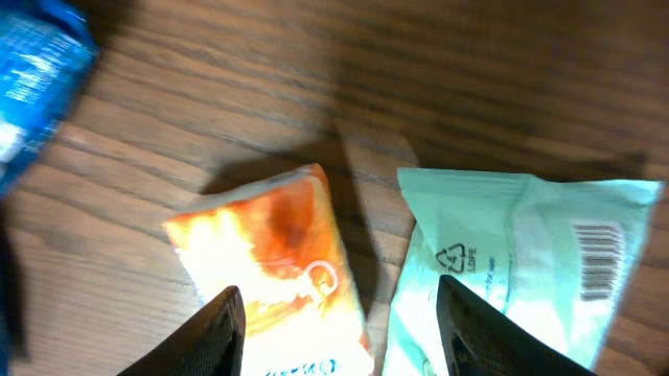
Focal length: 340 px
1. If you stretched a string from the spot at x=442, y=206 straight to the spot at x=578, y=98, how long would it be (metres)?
Looks like 0.063 metres.
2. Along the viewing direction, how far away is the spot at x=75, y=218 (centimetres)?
Estimated at 14.2 centimetres.
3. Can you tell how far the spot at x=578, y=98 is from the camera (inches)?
Around 4.5 inches.
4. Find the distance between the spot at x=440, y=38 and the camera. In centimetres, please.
That's 11.4 centimetres.
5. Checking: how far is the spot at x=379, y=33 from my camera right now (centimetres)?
11.5 centimetres.
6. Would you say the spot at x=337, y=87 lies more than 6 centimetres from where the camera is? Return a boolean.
True
